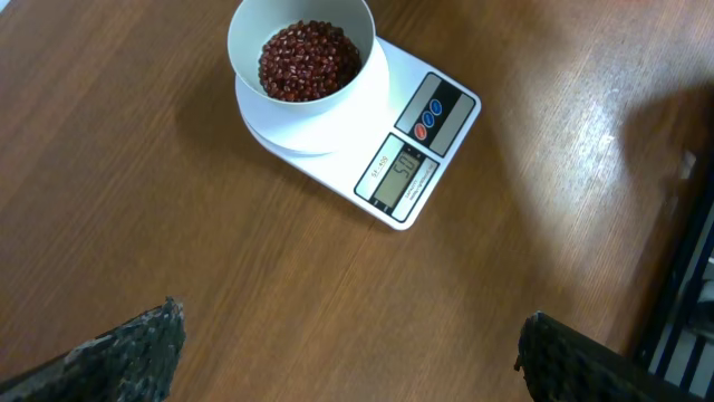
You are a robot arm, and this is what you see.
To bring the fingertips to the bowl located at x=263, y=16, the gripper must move 8.3 cm to the left, 7.9 cm up and 28.8 cm forward.
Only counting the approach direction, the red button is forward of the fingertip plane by 26.7 cm.
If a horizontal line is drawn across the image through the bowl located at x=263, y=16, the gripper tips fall below it.
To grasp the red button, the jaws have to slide right.
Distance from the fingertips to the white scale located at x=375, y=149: 25.6 cm.
